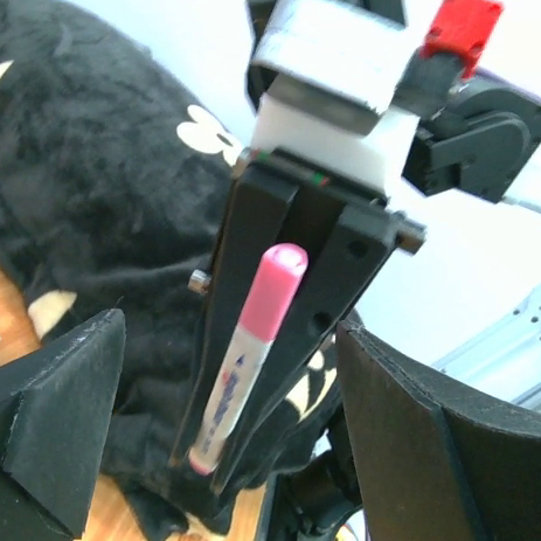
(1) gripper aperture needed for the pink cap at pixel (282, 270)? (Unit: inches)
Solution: Approximately 0.5 inches.
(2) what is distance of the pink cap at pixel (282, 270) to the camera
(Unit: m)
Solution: It's roughly 0.128 meters from the lens.
